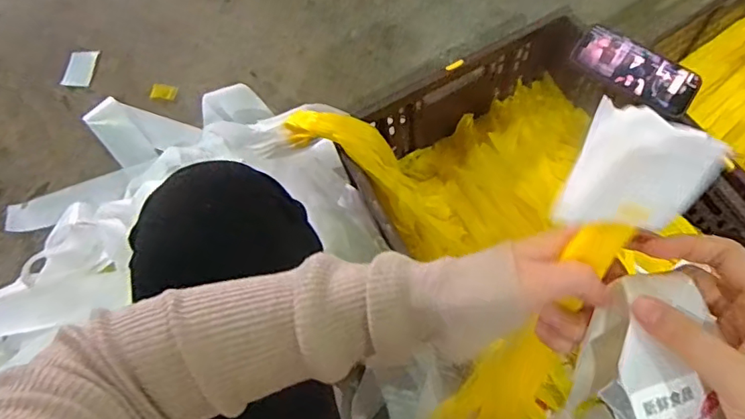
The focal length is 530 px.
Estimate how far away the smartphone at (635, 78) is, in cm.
70.6
